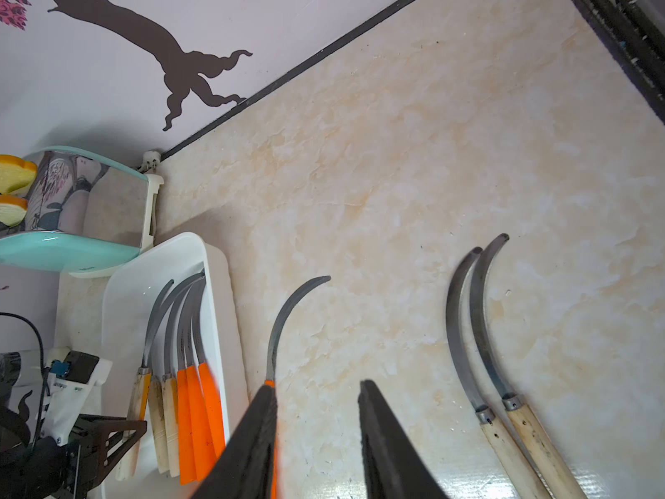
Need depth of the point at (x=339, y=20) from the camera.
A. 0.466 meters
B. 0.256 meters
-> A. 0.466 meters
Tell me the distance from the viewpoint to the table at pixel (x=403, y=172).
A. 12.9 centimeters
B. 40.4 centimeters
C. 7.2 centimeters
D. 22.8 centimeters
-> B. 40.4 centimeters
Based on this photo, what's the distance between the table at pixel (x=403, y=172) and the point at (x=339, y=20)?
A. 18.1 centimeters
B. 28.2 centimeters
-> B. 28.2 centimeters
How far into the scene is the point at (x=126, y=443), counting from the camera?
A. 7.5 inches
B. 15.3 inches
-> B. 15.3 inches
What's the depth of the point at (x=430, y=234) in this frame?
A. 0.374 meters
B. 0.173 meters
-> A. 0.374 meters
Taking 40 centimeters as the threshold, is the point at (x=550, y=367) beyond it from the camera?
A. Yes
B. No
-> B. No
